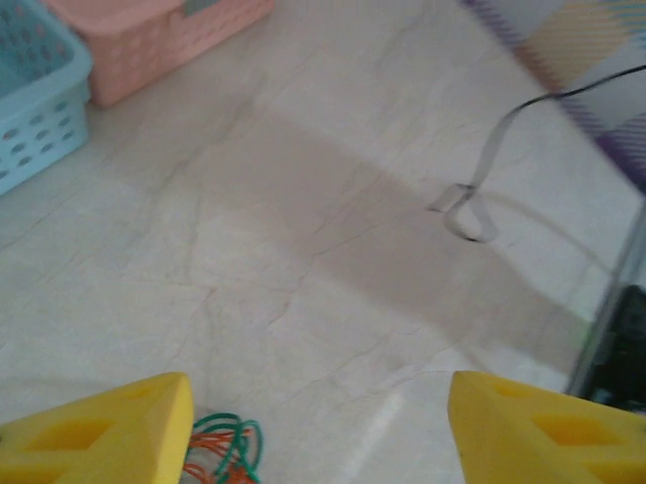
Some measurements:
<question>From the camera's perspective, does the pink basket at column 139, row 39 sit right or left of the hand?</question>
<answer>Left.</answer>
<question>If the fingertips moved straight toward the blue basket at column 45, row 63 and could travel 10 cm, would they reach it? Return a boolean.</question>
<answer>False</answer>
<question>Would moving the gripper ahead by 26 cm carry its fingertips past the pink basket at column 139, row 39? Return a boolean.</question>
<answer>True</answer>
